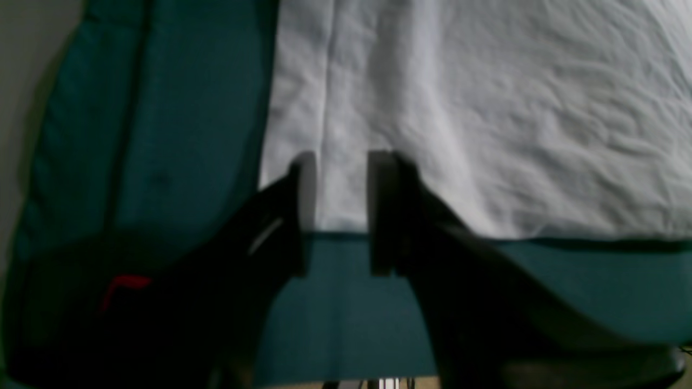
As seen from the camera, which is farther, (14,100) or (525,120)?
(525,120)

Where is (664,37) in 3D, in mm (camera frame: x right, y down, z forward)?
(252, -130, 230)

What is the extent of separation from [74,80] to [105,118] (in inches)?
0.93

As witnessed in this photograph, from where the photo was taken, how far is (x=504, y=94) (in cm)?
18.7

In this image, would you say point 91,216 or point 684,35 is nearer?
point 91,216

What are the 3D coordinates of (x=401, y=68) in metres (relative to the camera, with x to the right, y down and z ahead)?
(0.028, -0.073, 0.166)

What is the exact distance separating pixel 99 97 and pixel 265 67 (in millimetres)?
79

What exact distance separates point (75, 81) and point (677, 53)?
0.408 meters

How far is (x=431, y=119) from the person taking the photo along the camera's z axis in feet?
0.544

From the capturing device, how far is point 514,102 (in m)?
0.187

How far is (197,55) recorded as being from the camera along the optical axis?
0.492 feet

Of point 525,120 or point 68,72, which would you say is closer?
point 68,72

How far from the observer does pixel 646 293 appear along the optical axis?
0.624ft

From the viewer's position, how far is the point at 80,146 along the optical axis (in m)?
0.131

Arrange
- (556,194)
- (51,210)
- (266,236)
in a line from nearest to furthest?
1. (266,236)
2. (51,210)
3. (556,194)

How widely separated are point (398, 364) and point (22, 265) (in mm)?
174

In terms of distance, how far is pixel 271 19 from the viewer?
0.530 feet

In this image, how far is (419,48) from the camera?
0.170 m

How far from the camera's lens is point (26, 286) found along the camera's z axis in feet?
0.388

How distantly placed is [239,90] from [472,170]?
0.136 metres

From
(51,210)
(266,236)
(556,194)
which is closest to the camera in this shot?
(266,236)

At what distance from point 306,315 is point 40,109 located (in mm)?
156

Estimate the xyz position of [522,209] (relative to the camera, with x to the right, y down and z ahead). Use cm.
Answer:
(10.1, 0.7, 17.4)
